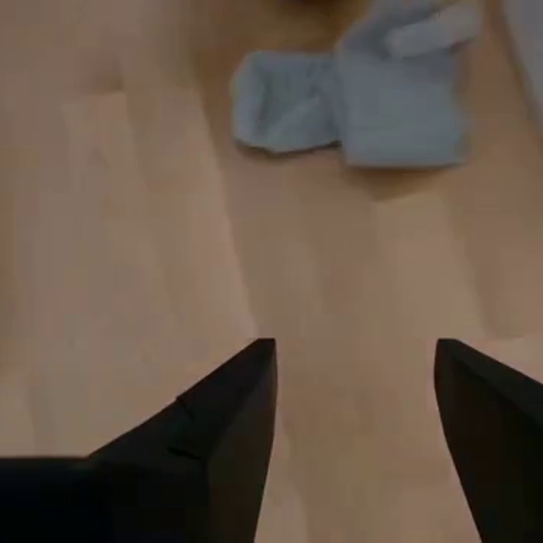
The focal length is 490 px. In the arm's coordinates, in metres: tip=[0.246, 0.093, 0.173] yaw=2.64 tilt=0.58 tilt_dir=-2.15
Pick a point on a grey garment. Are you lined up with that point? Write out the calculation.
Grey garment: pixel (367, 88)
Spot straight below the gripper: (310, 371)
Error right in the picture ≈ 0.031 m
Error up in the picture ≈ 0.162 m
Picture right, in the arm's axes = (cos(yaw), sin(yaw)) = (cos(2.64), sin(2.64)) = (-0.877, 0.481)
Picture up, in the arm's axes = (-sin(yaw), cos(yaw)) = (-0.481, -0.877)
Move = error right · picture right + error up · picture up = 0.031 · (-0.877, 0.481) + 0.162 · (-0.481, -0.877) = (-0.105, -0.127) m
Goal = tip + move = (0.246, 0.093) + (-0.105, -0.127) = (0.141, -0.034) m
Length of the move = √((-0.105)² + (-0.127)²) = 0.165 m
Lined up (within 0.02 m)? 0.165 ≥ 0.02, so no
